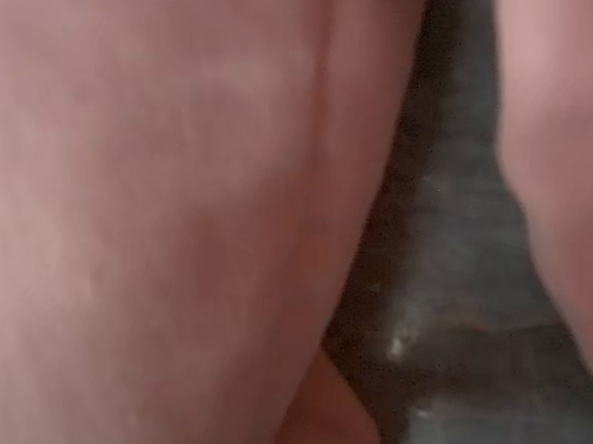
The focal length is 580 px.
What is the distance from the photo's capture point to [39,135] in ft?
0.17

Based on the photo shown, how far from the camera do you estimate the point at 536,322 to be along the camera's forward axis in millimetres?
74

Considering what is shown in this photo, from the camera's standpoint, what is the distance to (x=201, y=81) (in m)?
0.05

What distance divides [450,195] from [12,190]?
0.166ft

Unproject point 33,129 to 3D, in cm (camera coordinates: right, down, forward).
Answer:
(-2.3, -0.7, 5.3)

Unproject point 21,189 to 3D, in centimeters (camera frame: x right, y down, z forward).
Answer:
(-2.4, -0.2, 5.3)

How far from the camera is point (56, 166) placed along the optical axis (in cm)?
5.3

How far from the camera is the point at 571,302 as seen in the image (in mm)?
69

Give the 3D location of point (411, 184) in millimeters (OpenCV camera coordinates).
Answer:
(16, -4, 79)

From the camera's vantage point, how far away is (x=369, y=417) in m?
0.09

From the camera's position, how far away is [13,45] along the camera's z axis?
5.2 centimetres

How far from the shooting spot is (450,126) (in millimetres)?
74

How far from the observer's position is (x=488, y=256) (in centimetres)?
7.5
